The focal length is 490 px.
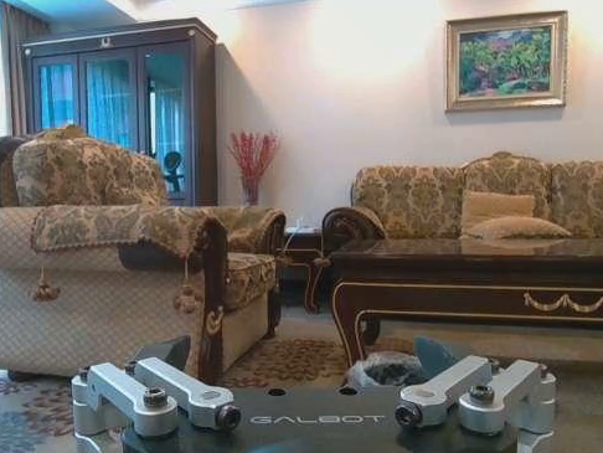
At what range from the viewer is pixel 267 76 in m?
3.85

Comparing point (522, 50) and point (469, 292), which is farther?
point (522, 50)

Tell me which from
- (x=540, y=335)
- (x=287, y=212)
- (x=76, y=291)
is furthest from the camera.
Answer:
(x=287, y=212)

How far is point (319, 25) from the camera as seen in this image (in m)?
3.75

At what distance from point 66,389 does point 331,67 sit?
9.697ft

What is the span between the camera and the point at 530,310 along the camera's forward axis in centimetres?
155.1

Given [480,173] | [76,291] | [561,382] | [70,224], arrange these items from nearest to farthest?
[70,224] < [76,291] < [561,382] < [480,173]

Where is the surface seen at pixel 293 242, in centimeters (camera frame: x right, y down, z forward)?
(-5.3, 10.0, 301.6)

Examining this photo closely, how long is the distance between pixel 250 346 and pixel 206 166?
197.8cm

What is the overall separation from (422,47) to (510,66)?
61.8 centimetres

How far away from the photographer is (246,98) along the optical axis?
388.8cm

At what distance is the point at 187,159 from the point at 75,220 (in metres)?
2.10

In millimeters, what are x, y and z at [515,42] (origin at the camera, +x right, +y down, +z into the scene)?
(1476, -1270, 3460)

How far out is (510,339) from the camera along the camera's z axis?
2434 mm

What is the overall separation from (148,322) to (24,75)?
326.2cm

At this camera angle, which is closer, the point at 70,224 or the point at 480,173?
the point at 70,224

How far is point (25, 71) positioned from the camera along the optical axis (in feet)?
12.81

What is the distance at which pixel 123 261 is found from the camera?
152.1 cm

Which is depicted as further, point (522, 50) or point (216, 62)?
point (216, 62)

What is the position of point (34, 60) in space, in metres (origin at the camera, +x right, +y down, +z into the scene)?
(-2.176, -1.355, 3.863)

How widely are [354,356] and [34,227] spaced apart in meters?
1.16

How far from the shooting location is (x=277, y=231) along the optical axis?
2.48 metres

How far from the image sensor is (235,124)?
3911 millimetres
